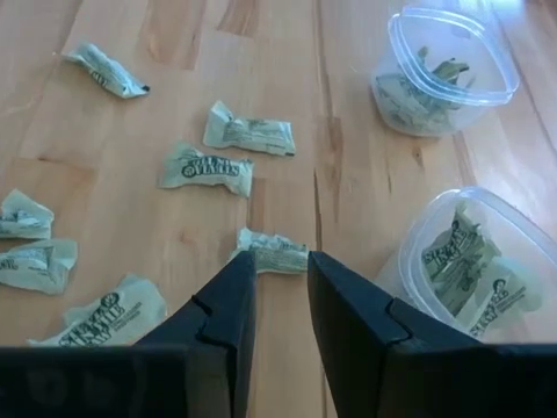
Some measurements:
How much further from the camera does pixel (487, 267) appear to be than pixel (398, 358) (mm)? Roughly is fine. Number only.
142
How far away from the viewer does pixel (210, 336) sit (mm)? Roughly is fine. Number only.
60
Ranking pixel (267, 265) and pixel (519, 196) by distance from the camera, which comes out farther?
pixel (519, 196)
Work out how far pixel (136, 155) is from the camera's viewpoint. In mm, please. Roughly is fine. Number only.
219
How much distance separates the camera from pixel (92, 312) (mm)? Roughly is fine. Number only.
170
